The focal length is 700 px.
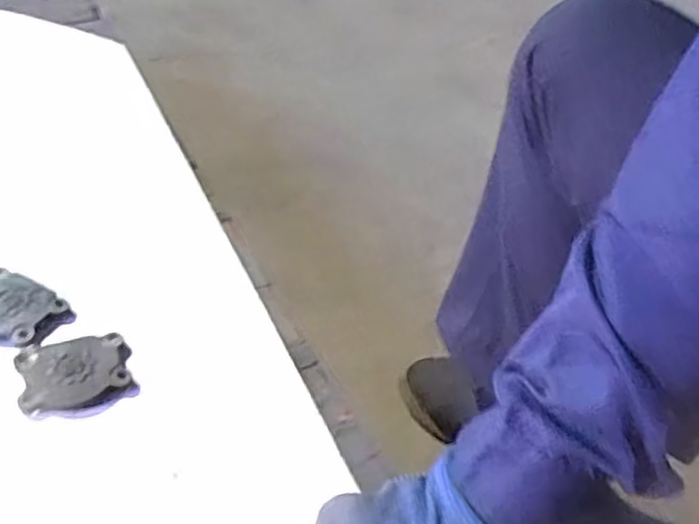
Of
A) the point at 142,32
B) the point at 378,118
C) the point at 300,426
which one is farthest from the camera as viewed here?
the point at 142,32

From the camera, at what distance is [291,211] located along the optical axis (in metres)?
0.95

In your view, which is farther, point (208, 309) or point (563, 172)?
point (208, 309)

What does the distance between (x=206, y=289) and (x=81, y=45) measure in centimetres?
51.2

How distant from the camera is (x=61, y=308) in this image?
60.2cm

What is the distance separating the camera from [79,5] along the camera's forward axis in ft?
3.53

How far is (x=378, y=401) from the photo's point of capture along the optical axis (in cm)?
73.2

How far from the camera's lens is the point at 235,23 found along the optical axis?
4.356 ft

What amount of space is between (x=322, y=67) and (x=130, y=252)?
0.52 m

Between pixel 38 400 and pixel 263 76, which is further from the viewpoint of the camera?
pixel 263 76

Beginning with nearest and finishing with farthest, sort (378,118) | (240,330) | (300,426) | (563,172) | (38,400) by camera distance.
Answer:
1. (563,172)
2. (38,400)
3. (300,426)
4. (240,330)
5. (378,118)

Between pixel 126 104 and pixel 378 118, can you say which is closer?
pixel 126 104

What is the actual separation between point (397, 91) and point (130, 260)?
53.8 cm

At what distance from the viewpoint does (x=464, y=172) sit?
1012 mm

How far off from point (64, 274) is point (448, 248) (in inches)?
19.42

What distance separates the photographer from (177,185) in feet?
2.52

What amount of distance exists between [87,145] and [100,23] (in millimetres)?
216

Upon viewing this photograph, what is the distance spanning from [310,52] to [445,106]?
0.924 feet

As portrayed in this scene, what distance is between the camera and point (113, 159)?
2.920ft

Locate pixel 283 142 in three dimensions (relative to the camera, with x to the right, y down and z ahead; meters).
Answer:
(-0.098, -0.179, 1.046)

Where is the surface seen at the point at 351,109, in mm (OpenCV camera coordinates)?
(4, -242, 1109)

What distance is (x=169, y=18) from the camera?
1.39 meters

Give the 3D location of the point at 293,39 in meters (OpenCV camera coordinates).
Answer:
(-0.105, -0.419, 1.313)
